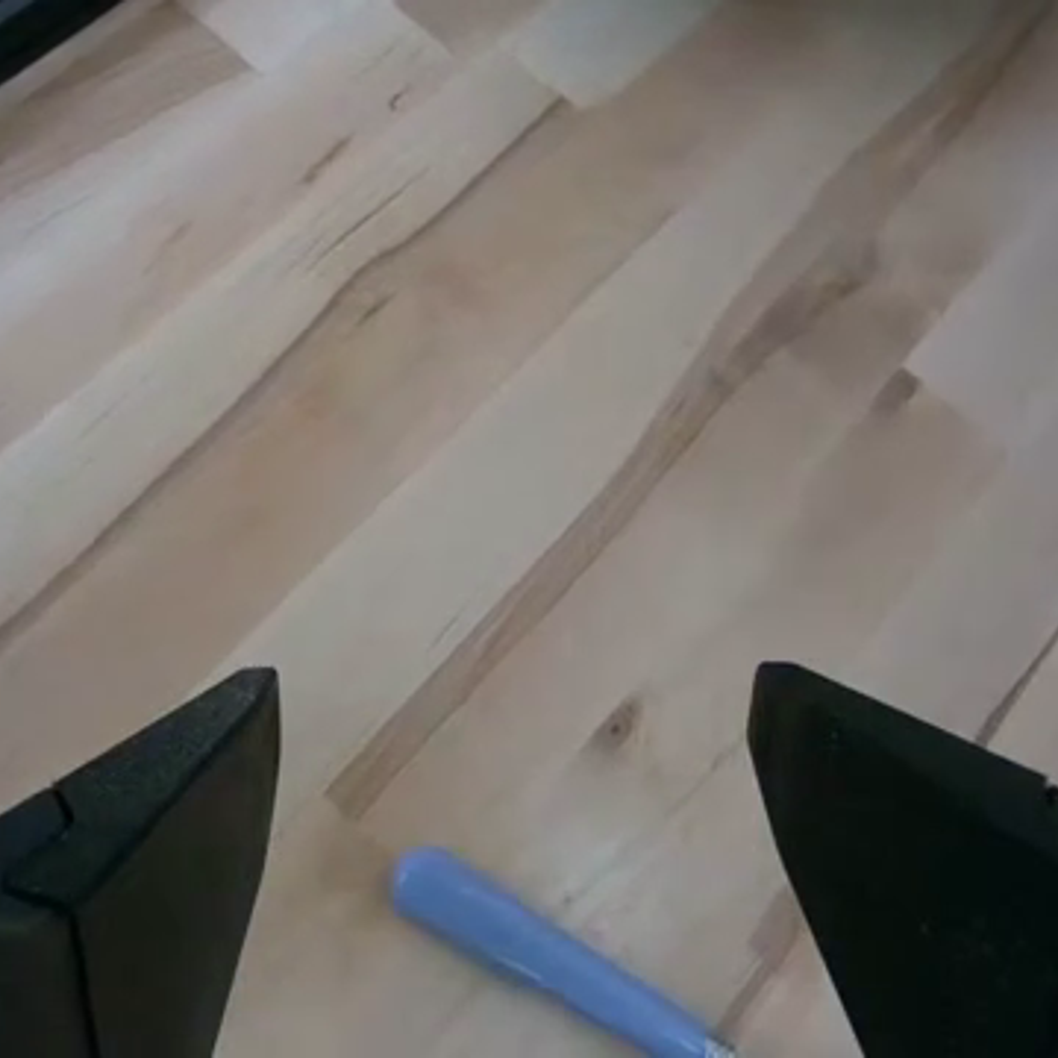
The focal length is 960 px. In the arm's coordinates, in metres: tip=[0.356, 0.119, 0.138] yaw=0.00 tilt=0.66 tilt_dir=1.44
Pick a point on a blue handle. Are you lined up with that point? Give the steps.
Blue handle: at (445, 894)
Where the gripper would land if lowered straight down: (415, 781)
Error right in the image ≈ 0.008 m
Error up in the image ≈ -0.028 m
Image right, in the arm's axes = (cos(yaw), sin(yaw)) = (cos(0.00), sin(0.00)) = (1.000, 0.000)
Image up, in the arm's axes = (-sin(yaw), cos(yaw)) = (0.000, 1.000)
Move = error right × image right + error up × image up = 0.008 × (1.000, 0.000) + (-0.028) × (0.000, 1.000) = (0.008, -0.028) m
New position = tip + move = (0.356, 0.119) + (0.008, -0.028) = (0.364, 0.091) m
Distance to move = √(0.008² + (-0.028)²) = 0.029 m
Lined up (within 0.02 m)? 0.029 ≥ 0.02, so no
